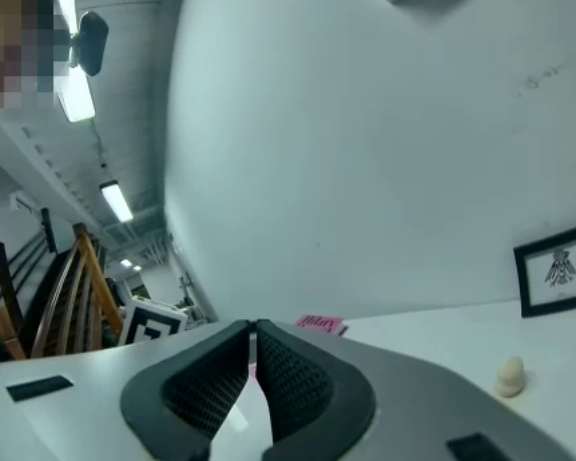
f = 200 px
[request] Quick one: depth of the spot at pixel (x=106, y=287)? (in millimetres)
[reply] 1912
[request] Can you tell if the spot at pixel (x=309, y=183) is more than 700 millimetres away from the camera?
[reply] No.
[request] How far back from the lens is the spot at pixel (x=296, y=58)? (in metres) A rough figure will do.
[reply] 0.39
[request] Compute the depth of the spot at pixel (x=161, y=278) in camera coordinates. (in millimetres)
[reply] 3792
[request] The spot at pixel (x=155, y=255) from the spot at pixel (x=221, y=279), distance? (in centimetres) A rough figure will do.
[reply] 291
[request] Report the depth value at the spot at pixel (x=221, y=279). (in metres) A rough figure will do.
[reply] 1.60
